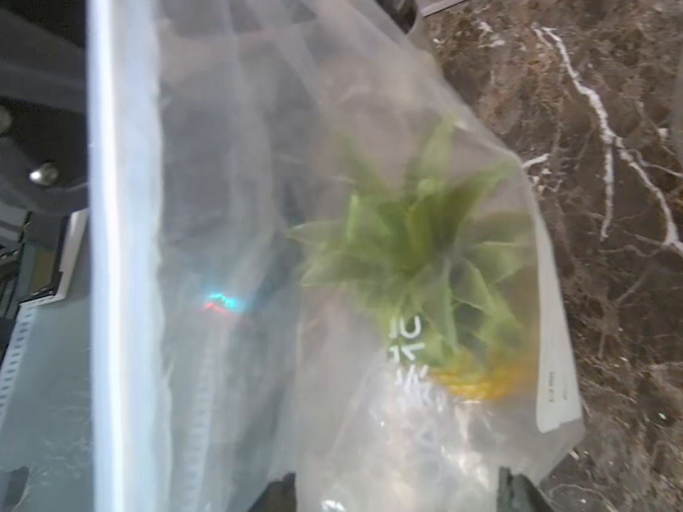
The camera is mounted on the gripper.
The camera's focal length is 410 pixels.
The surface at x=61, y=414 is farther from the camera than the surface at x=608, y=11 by 18.4cm.
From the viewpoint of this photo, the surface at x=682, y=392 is 24.6cm away.
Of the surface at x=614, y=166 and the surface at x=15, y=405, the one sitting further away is the surface at x=15, y=405.
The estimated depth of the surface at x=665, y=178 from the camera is 29.6cm.
